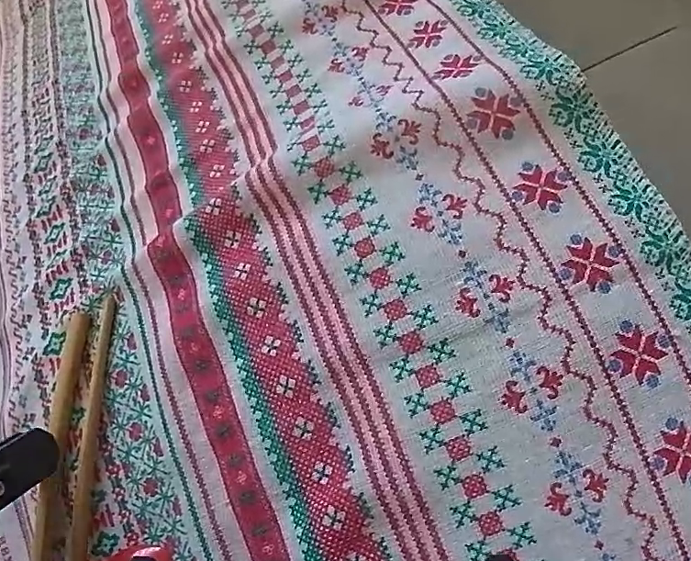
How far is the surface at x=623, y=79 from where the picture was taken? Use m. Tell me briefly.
Roughly 0.512m from the viewpoint.
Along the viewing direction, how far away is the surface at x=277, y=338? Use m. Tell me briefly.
0.180m from the camera.
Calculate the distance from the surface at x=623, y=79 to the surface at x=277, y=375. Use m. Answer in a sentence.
That's roughly 0.520m.
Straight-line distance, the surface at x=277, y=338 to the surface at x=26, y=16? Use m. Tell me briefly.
About 0.391m, straight-line.
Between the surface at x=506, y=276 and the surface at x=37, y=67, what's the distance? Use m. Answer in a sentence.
It comes to 0.342m.
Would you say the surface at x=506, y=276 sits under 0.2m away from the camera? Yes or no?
yes
